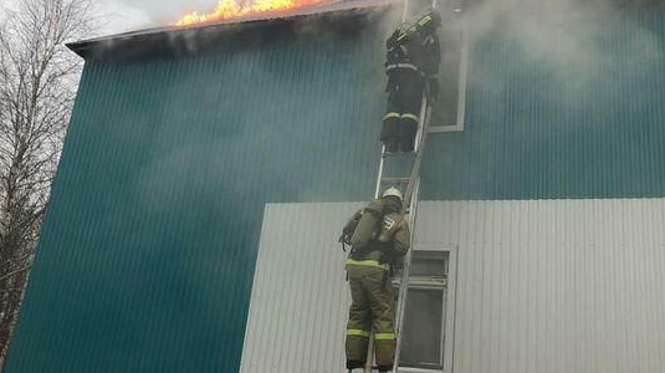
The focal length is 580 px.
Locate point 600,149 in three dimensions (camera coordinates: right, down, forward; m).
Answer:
(3.06, -0.42, 6.56)

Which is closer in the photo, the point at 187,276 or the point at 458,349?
the point at 458,349

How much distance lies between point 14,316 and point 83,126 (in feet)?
51.0

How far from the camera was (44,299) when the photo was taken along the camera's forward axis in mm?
8961

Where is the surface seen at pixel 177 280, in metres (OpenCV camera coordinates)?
(-2.17, 1.31, 8.24)

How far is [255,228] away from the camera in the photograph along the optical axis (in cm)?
802

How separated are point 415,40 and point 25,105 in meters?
12.8

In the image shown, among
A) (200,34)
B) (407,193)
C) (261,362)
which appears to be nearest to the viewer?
(407,193)

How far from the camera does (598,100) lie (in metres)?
6.80

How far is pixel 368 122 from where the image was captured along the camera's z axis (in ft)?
25.8

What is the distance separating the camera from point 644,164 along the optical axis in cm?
634

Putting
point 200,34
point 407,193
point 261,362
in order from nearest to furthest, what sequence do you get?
point 407,193 < point 261,362 < point 200,34

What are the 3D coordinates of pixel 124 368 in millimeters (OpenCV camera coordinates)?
(-2839, 2493, 8090)

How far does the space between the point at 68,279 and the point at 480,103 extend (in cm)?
655

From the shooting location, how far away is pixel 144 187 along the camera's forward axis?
9.08 meters

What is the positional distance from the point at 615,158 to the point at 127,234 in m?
6.78

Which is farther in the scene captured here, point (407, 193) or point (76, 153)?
point (76, 153)

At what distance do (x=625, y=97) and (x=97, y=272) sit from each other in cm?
760

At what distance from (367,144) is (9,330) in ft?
51.9

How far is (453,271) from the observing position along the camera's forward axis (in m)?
6.62

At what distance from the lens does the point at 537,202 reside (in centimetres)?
655

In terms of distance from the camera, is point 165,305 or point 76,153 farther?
point 76,153

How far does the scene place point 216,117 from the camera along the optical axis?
9.02 meters
